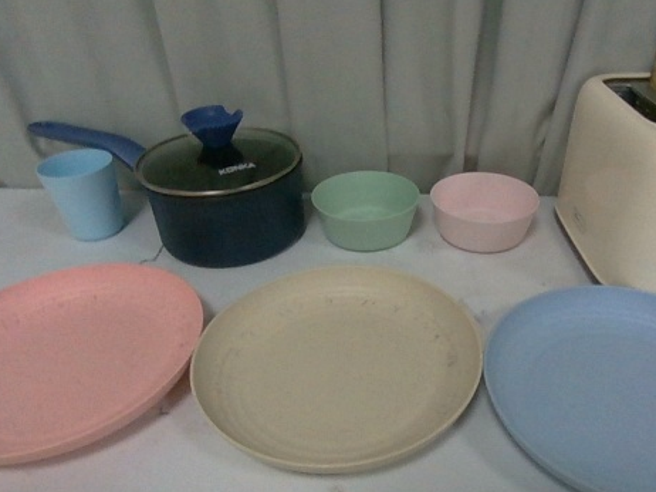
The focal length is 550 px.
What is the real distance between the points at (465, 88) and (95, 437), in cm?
48.2
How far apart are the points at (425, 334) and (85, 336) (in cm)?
29.5
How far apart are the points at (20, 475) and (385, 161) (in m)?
0.479
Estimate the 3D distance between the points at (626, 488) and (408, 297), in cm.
23.6
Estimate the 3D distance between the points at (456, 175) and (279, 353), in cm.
32.2
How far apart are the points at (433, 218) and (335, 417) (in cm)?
29.7
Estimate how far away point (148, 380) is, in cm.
43.6
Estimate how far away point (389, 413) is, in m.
0.423
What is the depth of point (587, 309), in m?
0.512
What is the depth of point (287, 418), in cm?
42.1
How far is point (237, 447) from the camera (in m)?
0.369
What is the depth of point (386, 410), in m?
0.425
